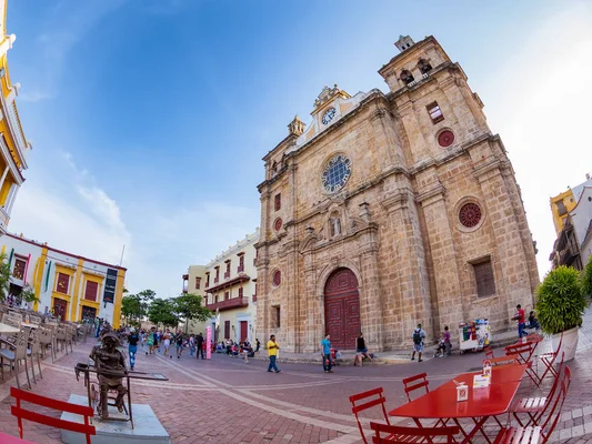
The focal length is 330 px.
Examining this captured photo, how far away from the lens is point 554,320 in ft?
25.9

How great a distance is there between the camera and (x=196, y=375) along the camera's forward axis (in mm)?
11155

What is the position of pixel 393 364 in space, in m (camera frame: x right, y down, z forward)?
(3.83, 5.57, 12.85)

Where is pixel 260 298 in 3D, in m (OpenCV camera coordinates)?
(-2.53, 5.44, 23.53)

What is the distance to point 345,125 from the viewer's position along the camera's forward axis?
21563mm

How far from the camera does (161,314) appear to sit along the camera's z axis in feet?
122

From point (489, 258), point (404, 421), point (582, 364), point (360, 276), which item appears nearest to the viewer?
point (404, 421)

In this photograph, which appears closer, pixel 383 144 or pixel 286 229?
pixel 383 144

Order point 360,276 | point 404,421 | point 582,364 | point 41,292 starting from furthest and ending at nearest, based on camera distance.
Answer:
point 41,292
point 360,276
point 582,364
point 404,421

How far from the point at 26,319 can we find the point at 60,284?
2453 cm

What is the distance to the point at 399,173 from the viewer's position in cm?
1724

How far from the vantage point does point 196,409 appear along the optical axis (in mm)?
6113

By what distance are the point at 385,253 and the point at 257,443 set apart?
13.8m

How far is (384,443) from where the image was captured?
212 cm

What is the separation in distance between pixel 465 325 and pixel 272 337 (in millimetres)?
7678

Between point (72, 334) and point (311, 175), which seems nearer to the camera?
point (72, 334)

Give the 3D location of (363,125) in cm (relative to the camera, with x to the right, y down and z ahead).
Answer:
(424, -600, 2049)

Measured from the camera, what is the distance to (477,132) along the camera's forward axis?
51.6ft

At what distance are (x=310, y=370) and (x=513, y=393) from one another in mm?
11882

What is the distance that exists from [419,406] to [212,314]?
122ft

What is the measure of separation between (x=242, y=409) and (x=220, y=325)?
30982 mm

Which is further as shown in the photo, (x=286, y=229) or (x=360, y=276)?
(x=286, y=229)

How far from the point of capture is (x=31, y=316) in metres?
14.2
